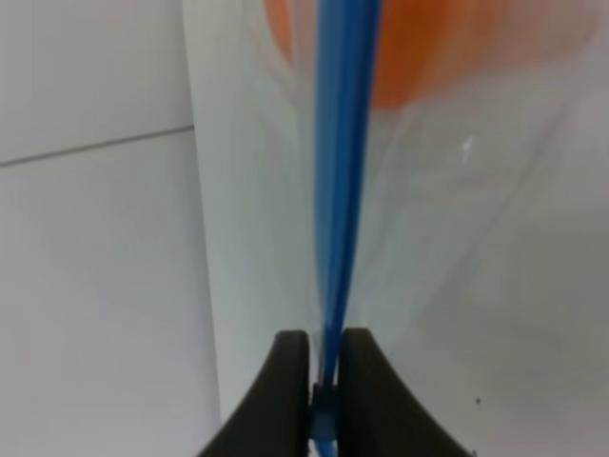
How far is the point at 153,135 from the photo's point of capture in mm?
454

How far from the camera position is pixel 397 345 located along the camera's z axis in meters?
0.343

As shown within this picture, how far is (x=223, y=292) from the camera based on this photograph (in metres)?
0.535

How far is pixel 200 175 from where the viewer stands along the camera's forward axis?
0.489m

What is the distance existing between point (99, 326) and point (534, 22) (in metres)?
0.416

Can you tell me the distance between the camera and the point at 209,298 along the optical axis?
54.5cm

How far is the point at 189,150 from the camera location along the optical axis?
1.553 feet

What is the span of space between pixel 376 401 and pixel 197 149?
0.409 meters

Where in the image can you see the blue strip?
[338, 190]

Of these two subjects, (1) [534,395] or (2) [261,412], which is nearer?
(2) [261,412]

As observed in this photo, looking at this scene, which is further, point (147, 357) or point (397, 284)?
point (147, 357)

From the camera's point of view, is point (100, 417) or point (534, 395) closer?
point (534, 395)

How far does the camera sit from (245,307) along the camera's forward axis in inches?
19.81

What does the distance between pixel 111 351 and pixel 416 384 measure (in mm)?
292

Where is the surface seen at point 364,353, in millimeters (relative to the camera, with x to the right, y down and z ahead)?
(10, 23, 107)

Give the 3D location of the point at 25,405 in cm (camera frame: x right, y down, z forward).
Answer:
(-23.8, 14.4, 48.6)

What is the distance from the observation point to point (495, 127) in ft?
0.781

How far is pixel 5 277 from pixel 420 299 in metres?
0.316
